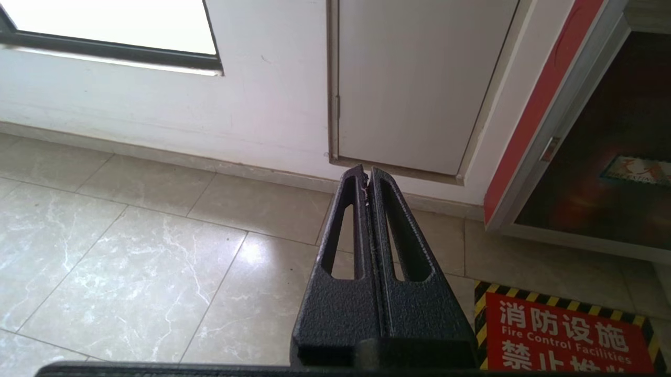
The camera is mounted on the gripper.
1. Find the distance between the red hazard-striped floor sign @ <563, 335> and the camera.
The red hazard-striped floor sign @ <563, 335> appears at a camera distance of 114cm.
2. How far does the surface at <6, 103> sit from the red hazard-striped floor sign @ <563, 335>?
The actual distance between the red hazard-striped floor sign @ <563, 335> and the surface at <6, 103> is close to 267cm.
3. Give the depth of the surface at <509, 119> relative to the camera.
The surface at <509, 119> lies at roughly 111cm from the camera.
